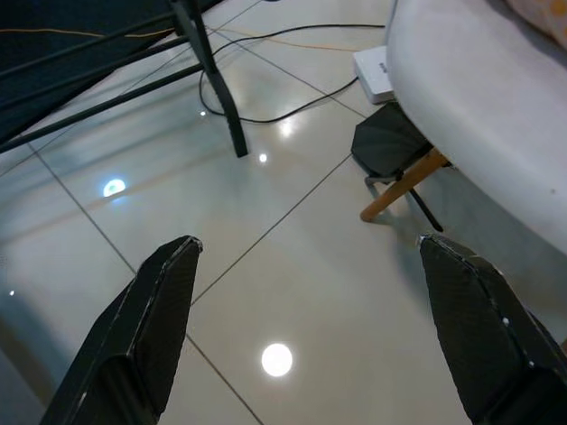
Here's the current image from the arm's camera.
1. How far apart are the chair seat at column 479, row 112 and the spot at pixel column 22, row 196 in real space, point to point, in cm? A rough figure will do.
approximately 95 cm
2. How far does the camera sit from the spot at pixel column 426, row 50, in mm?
approximately 394 mm
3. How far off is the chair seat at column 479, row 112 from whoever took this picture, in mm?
approximately 347 mm
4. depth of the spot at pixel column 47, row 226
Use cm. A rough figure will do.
approximately 81 cm
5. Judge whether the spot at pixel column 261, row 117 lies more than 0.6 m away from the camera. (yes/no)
yes
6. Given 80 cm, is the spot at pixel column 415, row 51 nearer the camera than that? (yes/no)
yes
